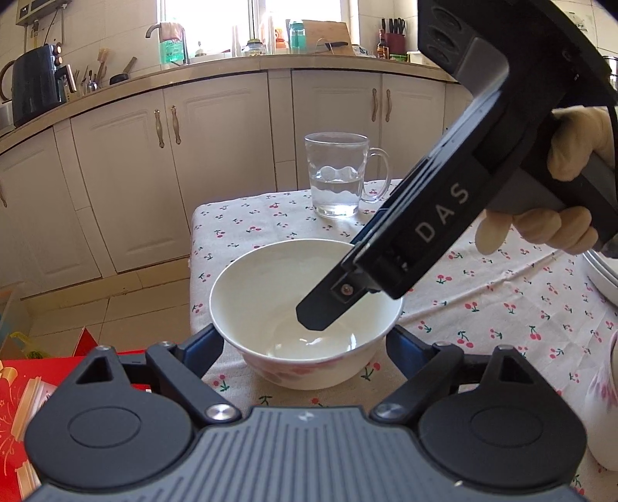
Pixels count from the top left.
- Work out how far the white bowl at (270, 305) is from the camera's viewpoint.
- around 191 millimeters
- What's the camera depth reading for the cherry-print tablecloth at (483, 309)?
- around 211 millimeters
- Point (464, 339) or point (335, 122): which one is farther away from the camera?
- point (335, 122)
- Camera distance of point (430, 42)?
- around 110 millimeters
- Tell me the distance between the camera and point (277, 161).
- around 1048 millimeters
